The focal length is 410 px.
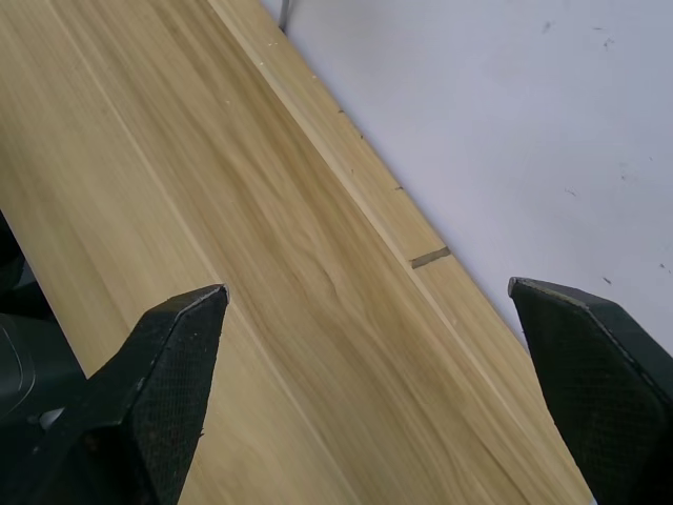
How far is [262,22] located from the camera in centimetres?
43.7

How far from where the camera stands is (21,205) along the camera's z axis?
275mm

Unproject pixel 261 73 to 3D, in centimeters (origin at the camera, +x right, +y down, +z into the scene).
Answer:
(-7.4, -17.4, 40.3)

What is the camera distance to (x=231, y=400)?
0.26m

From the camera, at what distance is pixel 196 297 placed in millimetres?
89

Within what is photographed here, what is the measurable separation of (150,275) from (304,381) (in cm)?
12.9

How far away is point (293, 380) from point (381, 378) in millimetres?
66

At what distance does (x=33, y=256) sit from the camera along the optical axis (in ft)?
0.87

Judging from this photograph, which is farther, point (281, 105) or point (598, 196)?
point (281, 105)

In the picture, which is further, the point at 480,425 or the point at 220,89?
the point at 220,89

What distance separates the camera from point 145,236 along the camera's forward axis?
29.2cm

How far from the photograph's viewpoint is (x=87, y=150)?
0.31 metres

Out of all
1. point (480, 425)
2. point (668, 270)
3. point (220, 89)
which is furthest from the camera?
point (220, 89)

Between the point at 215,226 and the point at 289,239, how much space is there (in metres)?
0.06

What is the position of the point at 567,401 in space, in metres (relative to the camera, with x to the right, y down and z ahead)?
(0.046, 0.030, 0.081)

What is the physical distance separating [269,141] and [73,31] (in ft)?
0.64

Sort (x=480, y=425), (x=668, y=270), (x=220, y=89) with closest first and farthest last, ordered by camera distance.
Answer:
(x=668, y=270), (x=480, y=425), (x=220, y=89)

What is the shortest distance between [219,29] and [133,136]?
16.3 cm

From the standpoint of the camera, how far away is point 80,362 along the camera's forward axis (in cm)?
24.8

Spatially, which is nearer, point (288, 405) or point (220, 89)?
point (288, 405)

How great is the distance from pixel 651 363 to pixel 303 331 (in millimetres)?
250

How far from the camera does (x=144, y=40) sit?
37.5cm

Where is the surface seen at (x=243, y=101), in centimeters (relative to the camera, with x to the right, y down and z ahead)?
(-8.6, -13.7, 37.9)
